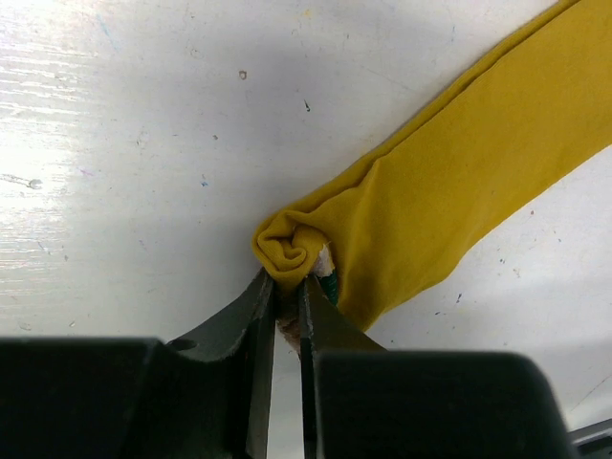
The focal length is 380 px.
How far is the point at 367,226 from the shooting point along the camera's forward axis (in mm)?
161

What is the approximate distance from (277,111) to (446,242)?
0.102 metres

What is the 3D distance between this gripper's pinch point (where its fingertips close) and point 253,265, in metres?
0.018

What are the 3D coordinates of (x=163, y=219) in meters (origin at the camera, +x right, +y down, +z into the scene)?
(-0.052, -0.005, 0.136)

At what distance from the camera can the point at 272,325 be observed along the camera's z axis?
0.137 meters

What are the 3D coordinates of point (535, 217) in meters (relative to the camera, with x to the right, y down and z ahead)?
(0.132, -0.008, 0.212)

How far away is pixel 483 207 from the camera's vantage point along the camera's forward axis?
0.183 meters

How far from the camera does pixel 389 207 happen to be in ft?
0.527

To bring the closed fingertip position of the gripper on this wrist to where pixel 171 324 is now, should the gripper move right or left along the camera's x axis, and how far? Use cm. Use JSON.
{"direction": "left", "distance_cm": 5.0}

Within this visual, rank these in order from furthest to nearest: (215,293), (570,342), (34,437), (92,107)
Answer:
(570,342)
(215,293)
(92,107)
(34,437)

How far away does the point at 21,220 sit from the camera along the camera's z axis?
120 millimetres

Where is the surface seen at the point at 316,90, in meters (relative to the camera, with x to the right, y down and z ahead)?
(0.004, -0.052, 0.137)

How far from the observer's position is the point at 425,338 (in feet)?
0.728

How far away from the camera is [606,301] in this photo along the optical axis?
0.286 m

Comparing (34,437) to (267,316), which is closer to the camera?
(34,437)

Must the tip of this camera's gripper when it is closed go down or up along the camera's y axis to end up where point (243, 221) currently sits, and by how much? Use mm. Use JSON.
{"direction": "up", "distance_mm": 22}

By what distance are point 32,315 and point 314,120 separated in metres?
0.125

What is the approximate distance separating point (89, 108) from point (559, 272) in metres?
0.277

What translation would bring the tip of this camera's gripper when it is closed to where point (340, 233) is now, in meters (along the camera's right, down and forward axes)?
(0.021, -0.017, 0.007)

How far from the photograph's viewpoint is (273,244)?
5.77 inches

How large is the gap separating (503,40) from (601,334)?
0.275 metres

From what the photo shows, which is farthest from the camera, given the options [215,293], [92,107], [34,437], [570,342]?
[570,342]

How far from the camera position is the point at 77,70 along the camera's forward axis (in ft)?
0.357

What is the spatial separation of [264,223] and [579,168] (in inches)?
7.24

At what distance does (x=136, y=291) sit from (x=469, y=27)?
168 millimetres

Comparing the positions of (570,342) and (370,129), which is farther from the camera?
(570,342)

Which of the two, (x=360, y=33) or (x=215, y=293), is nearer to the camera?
(x=360, y=33)
